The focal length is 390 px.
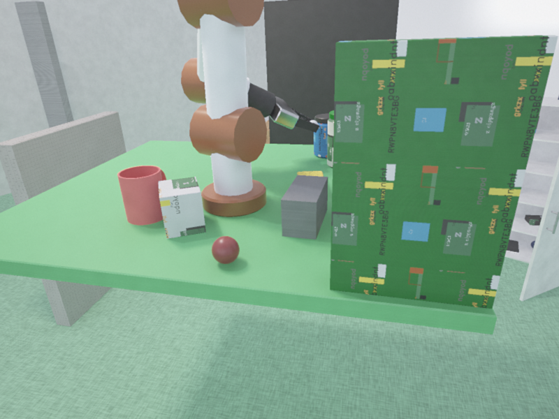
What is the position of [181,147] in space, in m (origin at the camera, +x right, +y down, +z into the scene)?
(-0.315, -0.198, 1.236)

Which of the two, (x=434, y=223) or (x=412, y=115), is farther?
(x=434, y=223)

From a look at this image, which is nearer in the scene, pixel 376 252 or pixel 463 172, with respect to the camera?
pixel 463 172

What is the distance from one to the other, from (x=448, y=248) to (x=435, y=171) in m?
0.10

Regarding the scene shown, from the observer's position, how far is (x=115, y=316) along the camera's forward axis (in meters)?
1.79

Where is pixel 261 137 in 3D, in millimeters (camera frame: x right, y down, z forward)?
(-34, -139, 743)

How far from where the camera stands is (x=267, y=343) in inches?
63.23

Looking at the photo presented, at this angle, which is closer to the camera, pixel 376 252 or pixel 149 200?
pixel 376 252

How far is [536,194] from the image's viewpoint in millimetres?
2078

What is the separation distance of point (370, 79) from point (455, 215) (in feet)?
0.59

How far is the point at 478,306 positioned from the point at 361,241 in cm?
16.7

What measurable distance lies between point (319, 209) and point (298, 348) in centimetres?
107.0

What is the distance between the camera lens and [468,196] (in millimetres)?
429

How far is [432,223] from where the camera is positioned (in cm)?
45.2

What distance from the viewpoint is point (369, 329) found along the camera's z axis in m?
1.66

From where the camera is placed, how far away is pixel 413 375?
143.2 centimetres

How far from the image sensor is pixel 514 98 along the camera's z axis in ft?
1.25

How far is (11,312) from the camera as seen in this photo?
72.69 inches

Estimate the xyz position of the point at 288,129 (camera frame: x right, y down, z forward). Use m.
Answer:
(0.044, -0.402, 1.940)

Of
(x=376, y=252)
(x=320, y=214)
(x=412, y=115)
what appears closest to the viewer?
(x=412, y=115)

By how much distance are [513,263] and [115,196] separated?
2059 millimetres

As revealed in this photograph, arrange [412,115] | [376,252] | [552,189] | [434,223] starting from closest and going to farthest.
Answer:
[412,115] → [434,223] → [376,252] → [552,189]

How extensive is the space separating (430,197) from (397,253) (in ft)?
0.27
